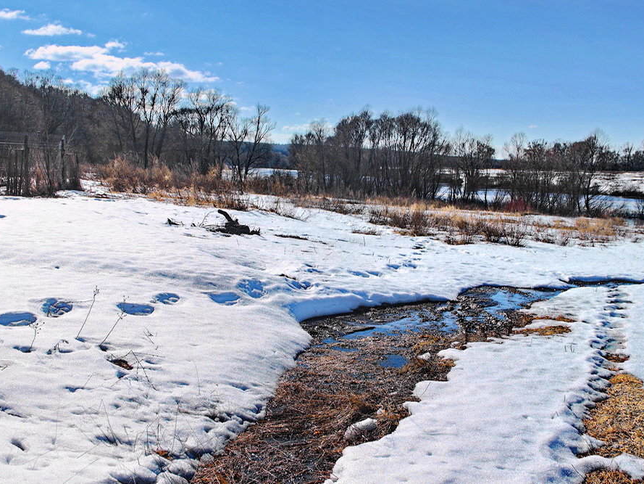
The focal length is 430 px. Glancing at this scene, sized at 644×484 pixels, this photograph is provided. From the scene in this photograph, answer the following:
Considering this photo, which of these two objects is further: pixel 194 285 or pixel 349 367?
pixel 194 285

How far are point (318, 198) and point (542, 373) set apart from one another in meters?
19.3

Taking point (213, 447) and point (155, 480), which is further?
point (213, 447)

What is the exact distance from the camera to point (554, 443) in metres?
2.77

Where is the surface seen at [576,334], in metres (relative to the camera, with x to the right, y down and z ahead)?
(3.07, 1.11, 5.11)

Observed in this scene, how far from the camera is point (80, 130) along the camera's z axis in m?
65.4

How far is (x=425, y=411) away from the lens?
3.28 metres

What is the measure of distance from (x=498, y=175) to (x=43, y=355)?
4200 centimetres

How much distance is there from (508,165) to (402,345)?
37711 mm

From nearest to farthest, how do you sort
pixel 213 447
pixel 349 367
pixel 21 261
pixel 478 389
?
pixel 213 447 < pixel 478 389 < pixel 349 367 < pixel 21 261

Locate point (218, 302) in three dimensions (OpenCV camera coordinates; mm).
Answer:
(-1301, 756, 5460)

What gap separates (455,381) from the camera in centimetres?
383

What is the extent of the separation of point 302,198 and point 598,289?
14711 mm

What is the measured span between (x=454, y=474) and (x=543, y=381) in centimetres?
178

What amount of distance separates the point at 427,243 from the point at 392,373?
8304mm

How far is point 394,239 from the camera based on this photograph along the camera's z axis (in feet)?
40.4

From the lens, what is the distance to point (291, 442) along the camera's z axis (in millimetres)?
2981

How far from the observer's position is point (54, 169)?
15.0 meters

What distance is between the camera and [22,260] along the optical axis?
5.35 m

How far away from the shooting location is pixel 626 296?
23.2 feet

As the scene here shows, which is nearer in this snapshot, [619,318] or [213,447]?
[213,447]

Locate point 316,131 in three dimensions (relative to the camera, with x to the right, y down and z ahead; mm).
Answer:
(-588, -13114, 51404)

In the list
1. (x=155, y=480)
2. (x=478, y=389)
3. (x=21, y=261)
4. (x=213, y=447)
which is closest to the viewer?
(x=155, y=480)
